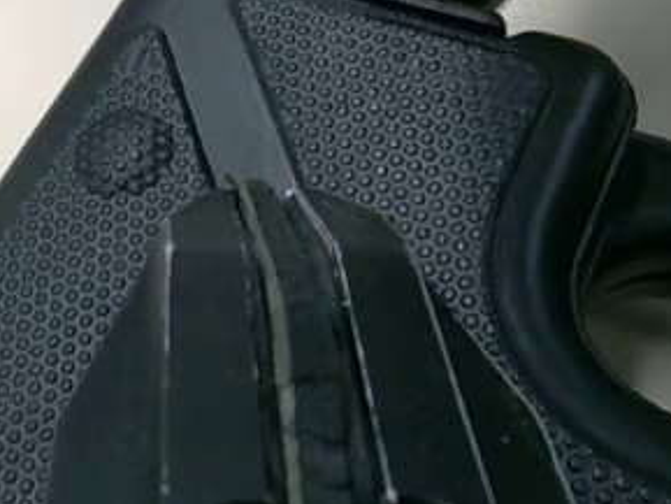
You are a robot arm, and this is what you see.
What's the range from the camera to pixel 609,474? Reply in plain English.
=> Pixel 609,474 lies at roughly 3.6 inches from the camera.
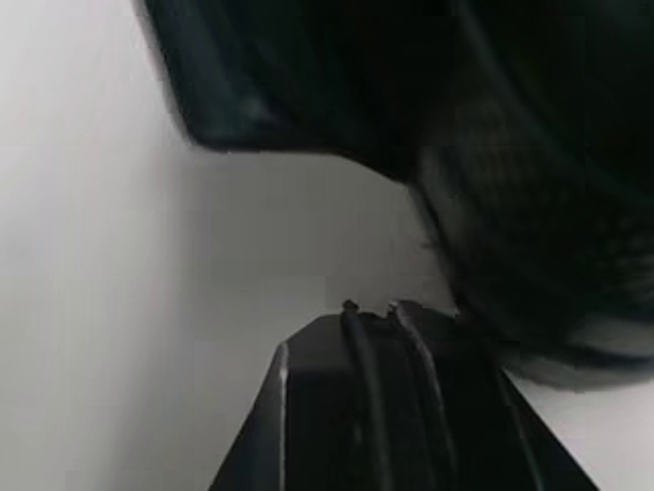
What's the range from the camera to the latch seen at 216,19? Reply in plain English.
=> The latch seen at 216,19 lies at roughly 2.6 inches from the camera.
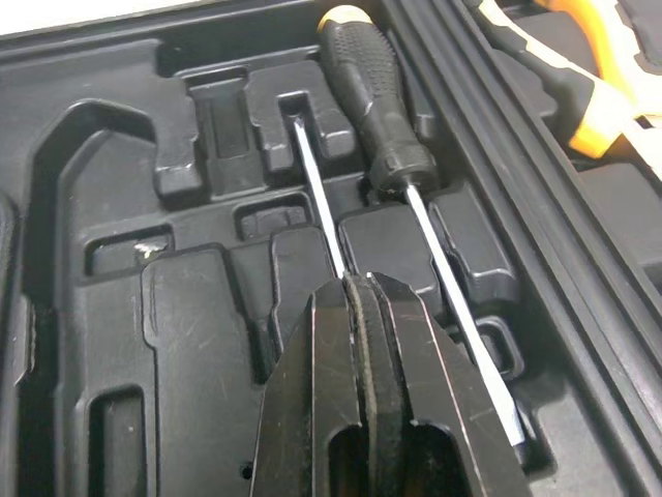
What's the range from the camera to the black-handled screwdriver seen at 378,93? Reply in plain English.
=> The black-handled screwdriver seen at 378,93 lies at roughly 5.2 inches from the camera.
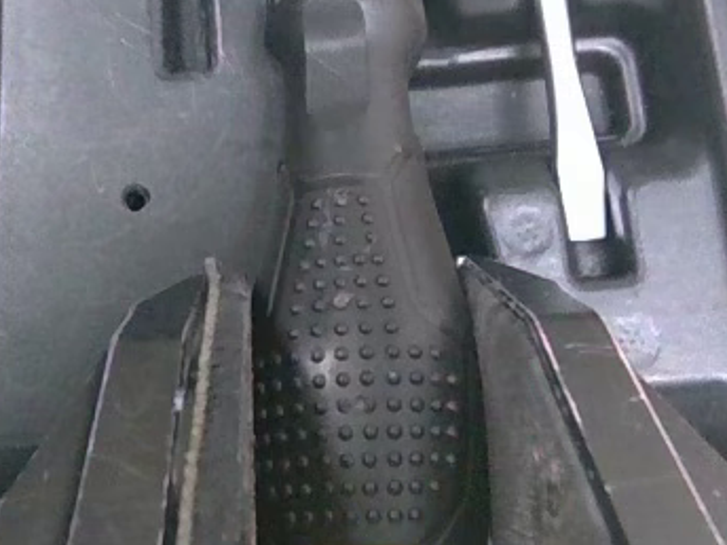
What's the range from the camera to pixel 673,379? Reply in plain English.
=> Pixel 673,379 lies at roughly 4.1 inches from the camera.
